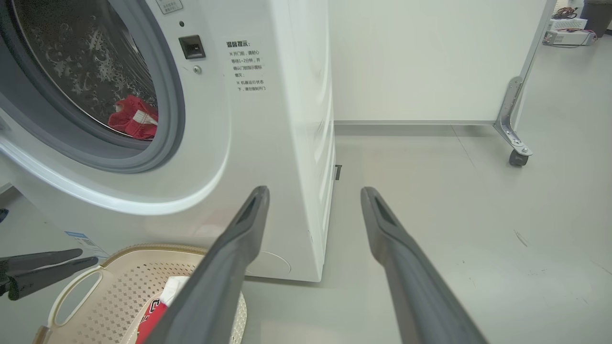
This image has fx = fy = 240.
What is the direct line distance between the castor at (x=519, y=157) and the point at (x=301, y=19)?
Approximately 764 mm.
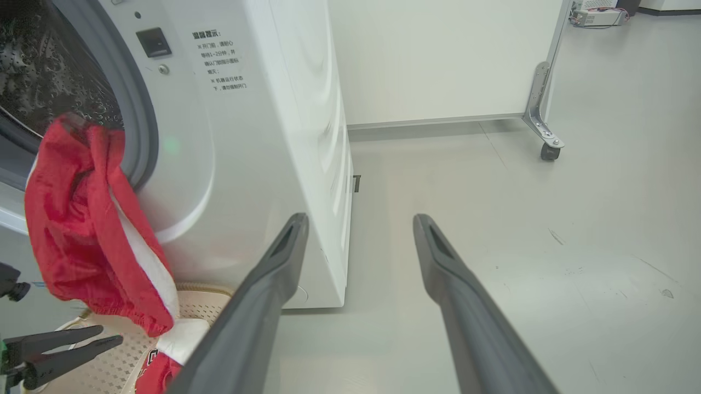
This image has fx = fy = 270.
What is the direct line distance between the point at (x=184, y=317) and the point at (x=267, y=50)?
Approximately 450 mm.
